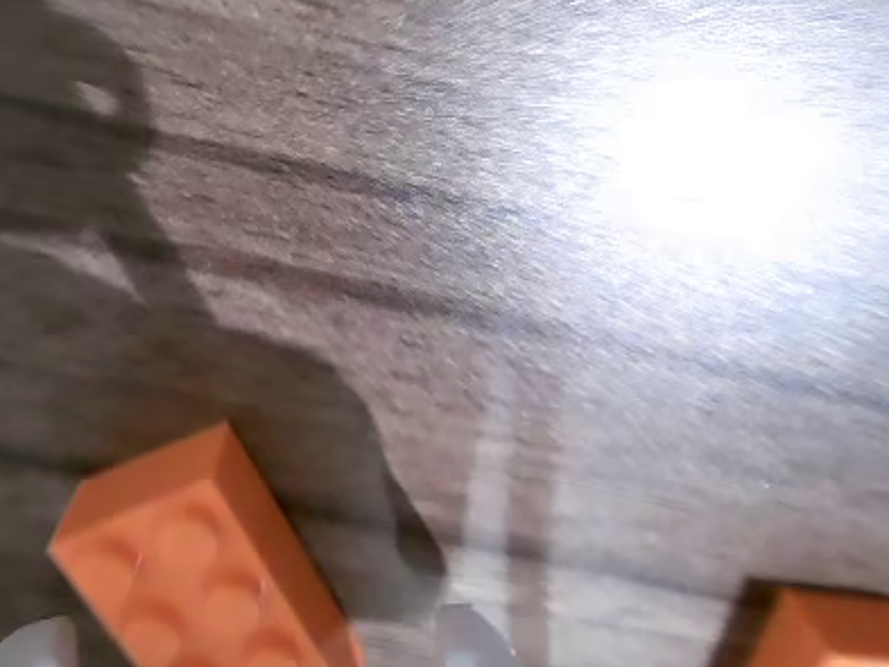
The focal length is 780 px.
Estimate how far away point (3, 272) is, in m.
0.069
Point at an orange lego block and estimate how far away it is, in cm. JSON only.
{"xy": [173, 541], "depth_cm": 6.7}
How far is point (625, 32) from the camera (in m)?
0.063
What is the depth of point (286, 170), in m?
0.066
